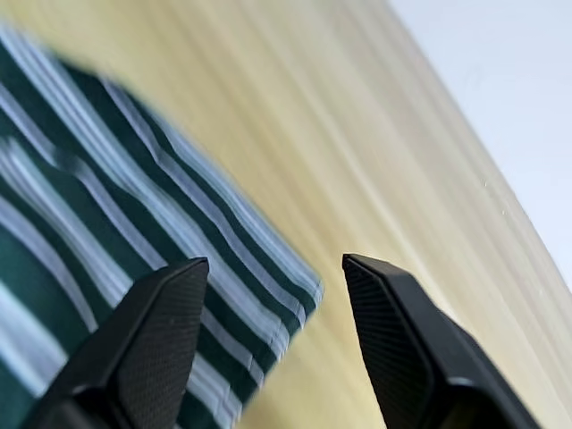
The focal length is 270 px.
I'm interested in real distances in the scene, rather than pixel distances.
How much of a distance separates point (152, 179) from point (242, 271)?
63 millimetres

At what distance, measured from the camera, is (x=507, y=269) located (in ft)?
1.18

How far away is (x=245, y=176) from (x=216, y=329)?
8.7 cm

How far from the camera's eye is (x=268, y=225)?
0.16 meters

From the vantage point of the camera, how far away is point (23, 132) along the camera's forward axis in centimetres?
10.7

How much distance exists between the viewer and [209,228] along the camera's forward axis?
0.14m

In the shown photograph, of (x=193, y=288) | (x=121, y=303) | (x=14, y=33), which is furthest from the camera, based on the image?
(x=14, y=33)

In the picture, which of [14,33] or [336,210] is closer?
[14,33]

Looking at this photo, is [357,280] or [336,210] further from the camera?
[336,210]

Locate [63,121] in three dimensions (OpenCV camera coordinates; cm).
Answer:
(-9.6, -4.7, 11.7)

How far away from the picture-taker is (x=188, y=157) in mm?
145

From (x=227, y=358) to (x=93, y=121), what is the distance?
0.12 metres

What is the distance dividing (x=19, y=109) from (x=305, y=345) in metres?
0.17

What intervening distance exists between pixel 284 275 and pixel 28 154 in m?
0.12

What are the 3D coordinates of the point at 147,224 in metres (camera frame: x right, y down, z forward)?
(-0.062, -0.002, 0.123)

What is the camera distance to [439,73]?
433 millimetres

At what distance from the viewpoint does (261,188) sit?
0.17m

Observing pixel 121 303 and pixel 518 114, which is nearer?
pixel 121 303

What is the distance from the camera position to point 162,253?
0.400 feet

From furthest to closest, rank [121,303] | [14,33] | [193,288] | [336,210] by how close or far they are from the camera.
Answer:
[336,210]
[14,33]
[193,288]
[121,303]

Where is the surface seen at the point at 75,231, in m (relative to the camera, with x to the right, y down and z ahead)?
(-0.082, 0.001, 0.106)

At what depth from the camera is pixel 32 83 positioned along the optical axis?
0.376ft

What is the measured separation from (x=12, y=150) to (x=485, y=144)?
0.55 metres
